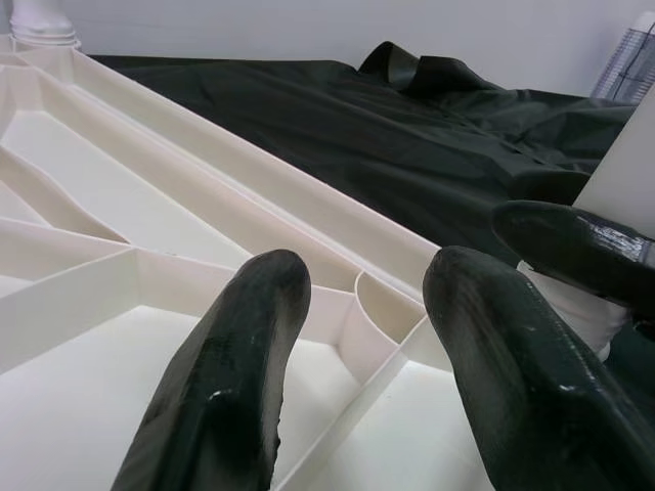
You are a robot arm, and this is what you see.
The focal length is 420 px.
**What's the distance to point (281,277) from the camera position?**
84 millimeters.

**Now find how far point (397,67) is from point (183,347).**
714 millimeters.

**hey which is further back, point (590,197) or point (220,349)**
Point (590,197).

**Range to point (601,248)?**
112 millimeters.

